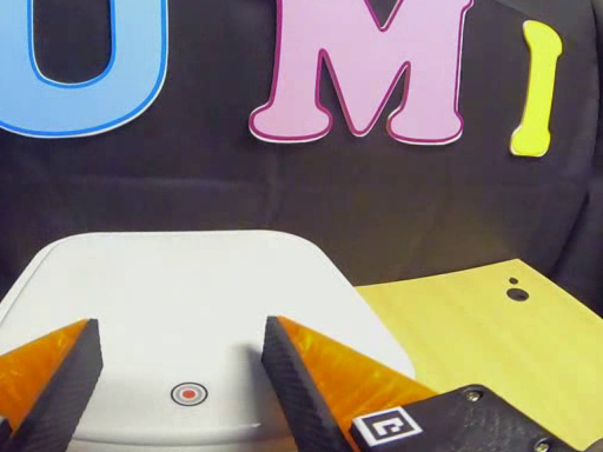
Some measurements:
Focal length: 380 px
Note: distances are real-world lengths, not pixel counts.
Operator: need distance point [243, 217] to point [223, 210]
Use a full sentence.
Robot: Point [243, 217] and point [223, 210] sit about 3.5 centimetres from each other.
Operator: need distance point [88, 174] to point [494, 191]
Use a full sentence.
Robot: Point [88, 174] and point [494, 191] sit about 72.9 centimetres from each other.
Operator: need distance point [110, 212] to point [238, 373]
Use a full sentence.
Robot: Point [110, 212] and point [238, 373] sit about 43.2 centimetres from each other.
Operator: What's the depth to point [243, 217]? Use a full sentence.
Robot: Point [243, 217] has a depth from the camera of 57.0 centimetres.
Operator: Less than 33 centimetres between the lens and point [494, 191]? Reply YES or NO.
Robot: NO
Operator: From where the camera sits, does point [238, 373] lie nearer than point [108, 231]? Reply YES or NO.
Robot: YES
Operator: Figure out whether point [223, 210] or point [88, 174] is nearer the camera. Use a full sentence.
Robot: Measured from the camera, the closer of point [88, 174] and point [223, 210] is point [88, 174].
Operator: Tell me the distance from the viewpoint to point [110, 212]. Use a full sentence.
Robot: The z-distance from the camera to point [110, 212] is 49.9 centimetres.
